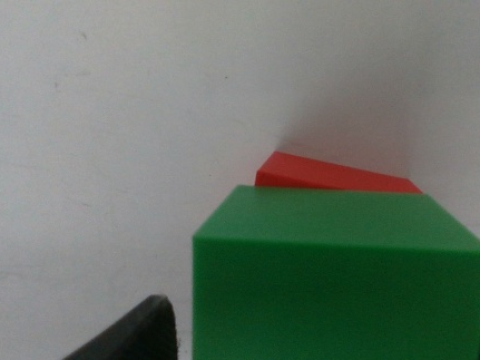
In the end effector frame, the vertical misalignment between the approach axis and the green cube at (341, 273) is 28 mm up.
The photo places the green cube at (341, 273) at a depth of 91 mm.
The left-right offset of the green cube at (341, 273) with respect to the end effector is 2 mm right.
